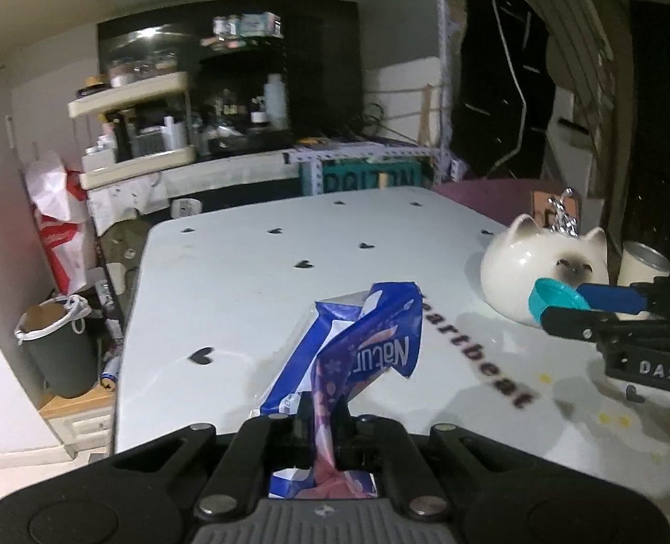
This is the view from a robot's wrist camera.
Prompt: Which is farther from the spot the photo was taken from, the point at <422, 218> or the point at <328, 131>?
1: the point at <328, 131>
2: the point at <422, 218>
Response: 1: the point at <328, 131>

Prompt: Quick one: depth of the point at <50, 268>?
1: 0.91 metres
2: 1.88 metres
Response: 1: 0.91 metres

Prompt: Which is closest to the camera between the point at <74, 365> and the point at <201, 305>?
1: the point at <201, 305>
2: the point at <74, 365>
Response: 1: the point at <201, 305>

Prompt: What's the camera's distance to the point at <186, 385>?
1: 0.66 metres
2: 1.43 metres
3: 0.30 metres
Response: 3: 0.30 metres

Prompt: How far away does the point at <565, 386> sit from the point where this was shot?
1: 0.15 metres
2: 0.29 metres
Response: 2: 0.29 metres

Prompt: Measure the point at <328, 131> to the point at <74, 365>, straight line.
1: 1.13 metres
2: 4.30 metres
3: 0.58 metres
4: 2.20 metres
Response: 1: 1.13 metres

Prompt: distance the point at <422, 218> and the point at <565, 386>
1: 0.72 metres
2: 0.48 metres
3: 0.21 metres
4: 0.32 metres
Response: 2: 0.48 metres

